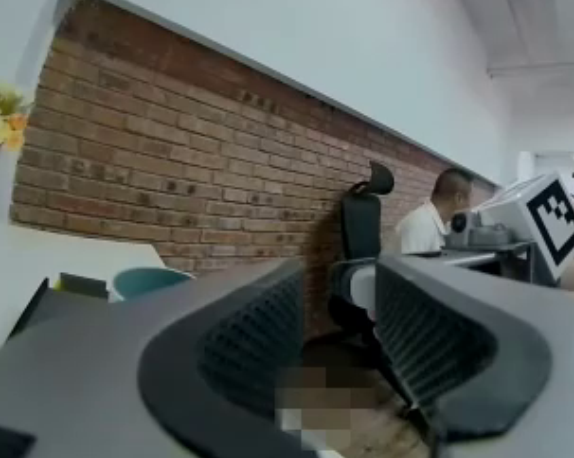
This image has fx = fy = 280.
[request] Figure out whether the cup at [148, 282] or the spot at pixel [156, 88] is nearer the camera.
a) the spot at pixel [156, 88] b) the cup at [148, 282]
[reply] b)
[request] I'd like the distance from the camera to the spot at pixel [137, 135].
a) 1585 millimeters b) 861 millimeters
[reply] b)
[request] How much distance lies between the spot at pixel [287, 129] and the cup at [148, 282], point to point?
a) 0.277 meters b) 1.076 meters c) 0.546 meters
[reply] b)
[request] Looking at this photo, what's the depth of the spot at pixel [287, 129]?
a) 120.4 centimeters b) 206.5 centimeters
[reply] a)
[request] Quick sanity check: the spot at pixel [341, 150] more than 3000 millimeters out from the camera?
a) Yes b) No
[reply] b)
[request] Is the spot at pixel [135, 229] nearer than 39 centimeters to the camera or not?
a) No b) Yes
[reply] a)
